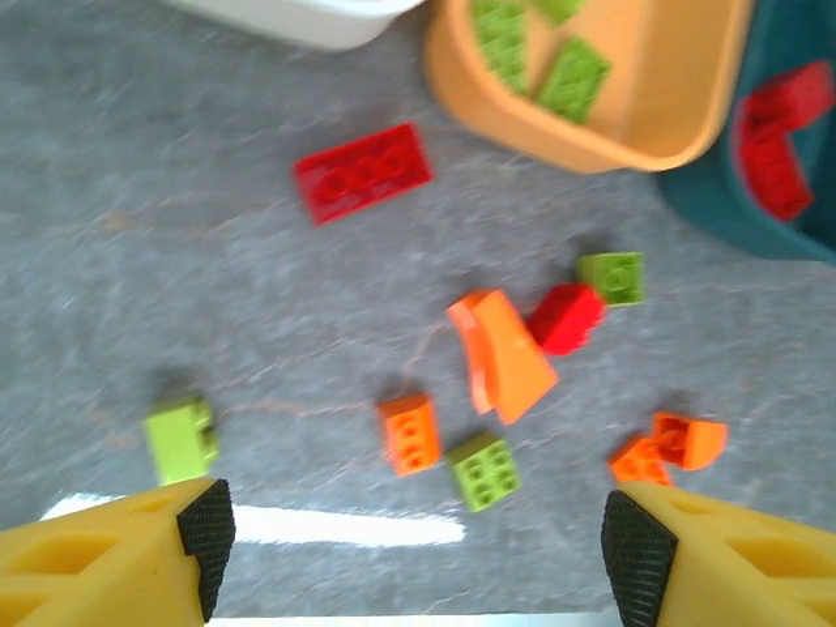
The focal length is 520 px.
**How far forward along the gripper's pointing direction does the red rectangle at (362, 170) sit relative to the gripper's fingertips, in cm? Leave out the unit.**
19.1

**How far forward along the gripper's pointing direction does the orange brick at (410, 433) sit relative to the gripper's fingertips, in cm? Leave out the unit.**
13.8

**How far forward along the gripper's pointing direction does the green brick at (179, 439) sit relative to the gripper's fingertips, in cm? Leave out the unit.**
10.3

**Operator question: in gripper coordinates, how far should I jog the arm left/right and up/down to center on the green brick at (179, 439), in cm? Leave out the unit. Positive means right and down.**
(-10.2, 7.2)

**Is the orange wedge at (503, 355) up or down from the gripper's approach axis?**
down

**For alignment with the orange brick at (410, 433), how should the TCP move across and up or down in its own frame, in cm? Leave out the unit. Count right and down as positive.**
(-0.4, 9.4)

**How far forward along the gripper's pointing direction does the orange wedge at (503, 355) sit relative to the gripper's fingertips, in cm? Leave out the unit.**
16.7

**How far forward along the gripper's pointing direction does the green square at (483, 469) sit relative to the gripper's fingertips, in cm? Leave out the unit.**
14.7

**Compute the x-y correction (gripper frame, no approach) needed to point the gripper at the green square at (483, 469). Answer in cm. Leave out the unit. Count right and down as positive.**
(3.6, 12.6)

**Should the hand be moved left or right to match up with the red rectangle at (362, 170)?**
left

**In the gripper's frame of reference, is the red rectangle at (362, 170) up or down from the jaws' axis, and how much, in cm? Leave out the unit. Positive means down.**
-2.5

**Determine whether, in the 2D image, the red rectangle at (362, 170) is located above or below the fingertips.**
above

